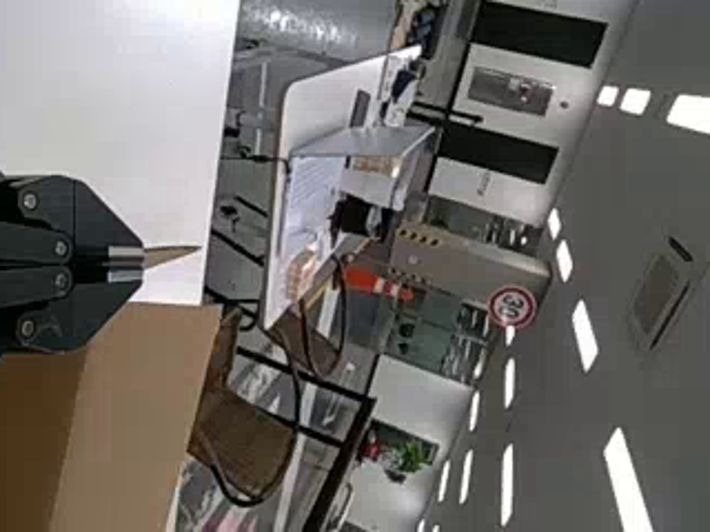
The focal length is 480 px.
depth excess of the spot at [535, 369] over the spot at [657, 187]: 2.3 m
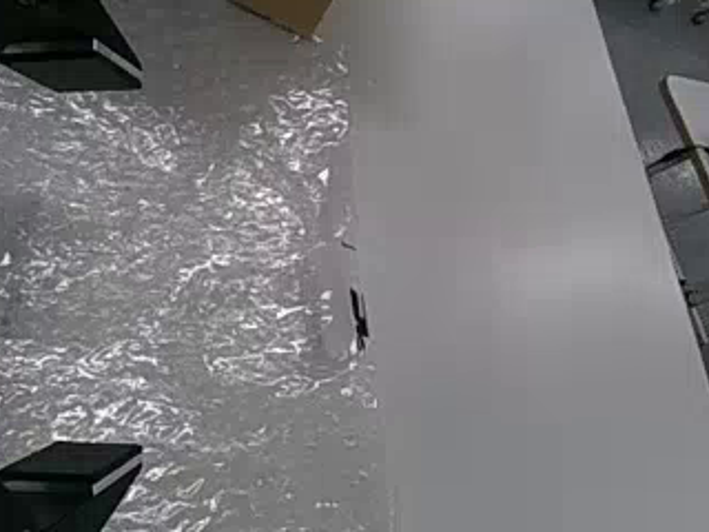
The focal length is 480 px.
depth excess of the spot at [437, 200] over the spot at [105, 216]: 0.1 m
